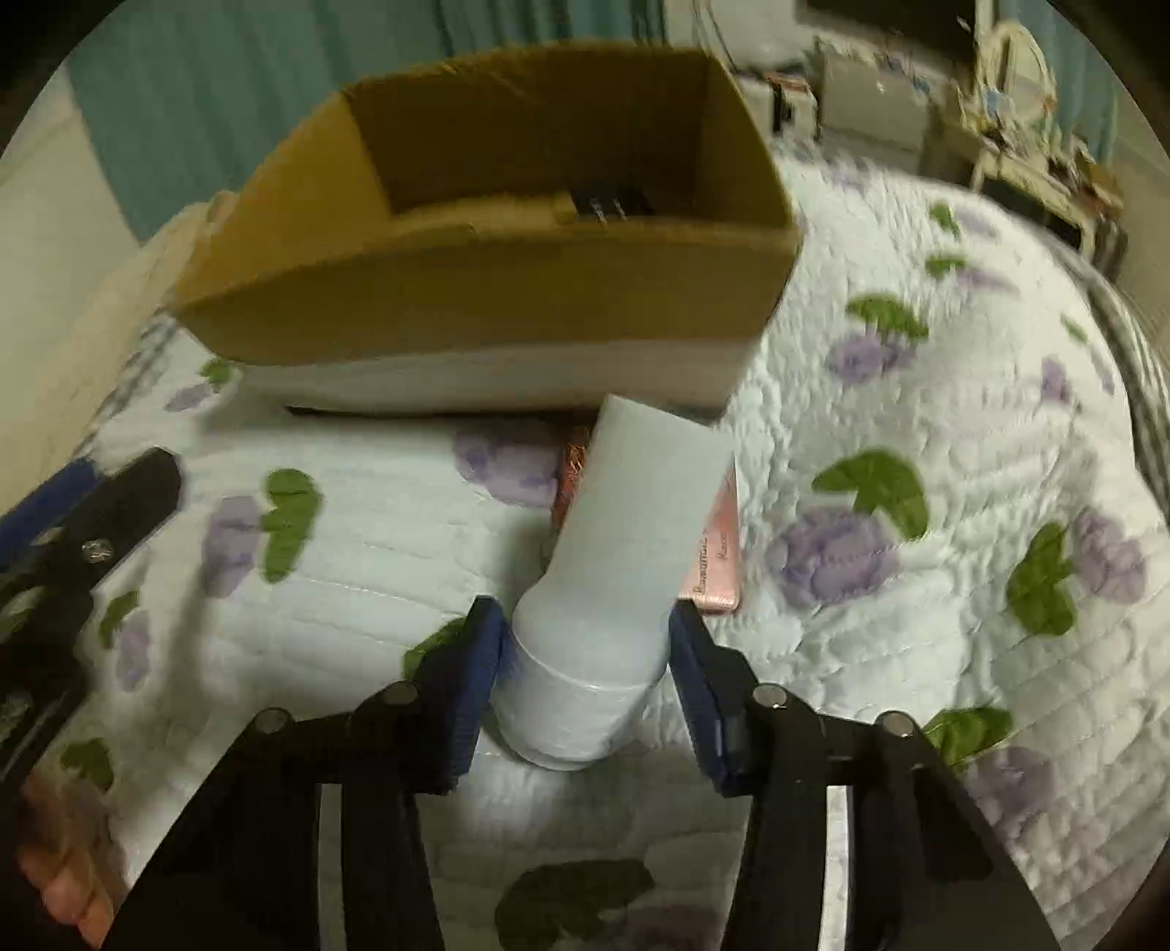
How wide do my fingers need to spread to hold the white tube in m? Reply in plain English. About 0.033 metres.
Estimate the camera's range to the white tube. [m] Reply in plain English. About 0.102 metres from the camera.
